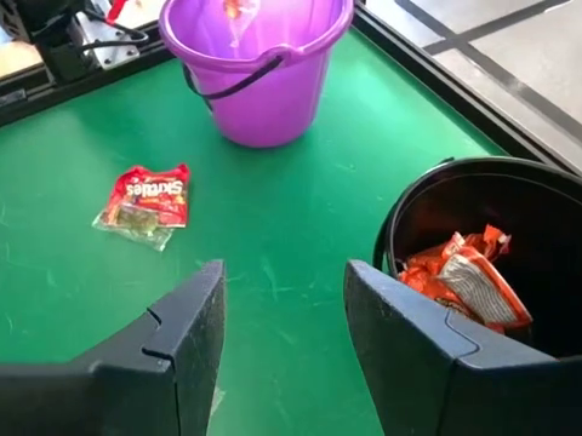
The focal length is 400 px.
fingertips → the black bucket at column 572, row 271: 10 inches
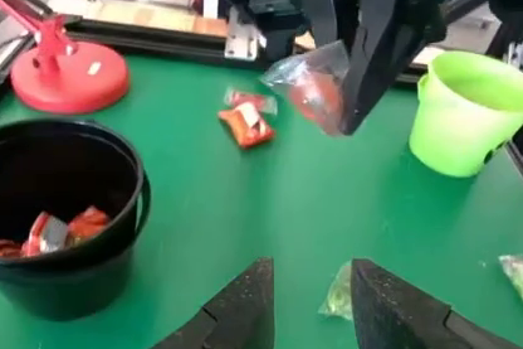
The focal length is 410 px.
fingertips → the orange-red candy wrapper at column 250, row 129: 17 inches
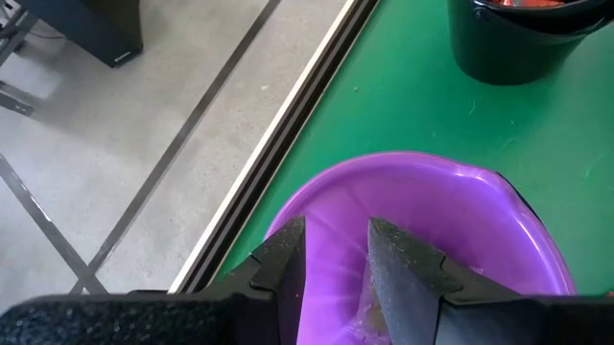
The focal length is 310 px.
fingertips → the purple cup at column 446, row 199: 5 inches
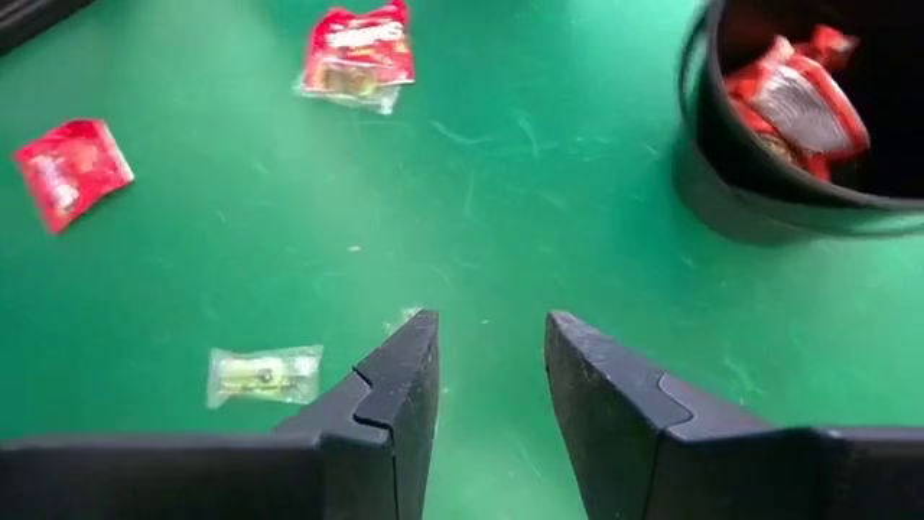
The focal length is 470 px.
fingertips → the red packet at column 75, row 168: 16 inches
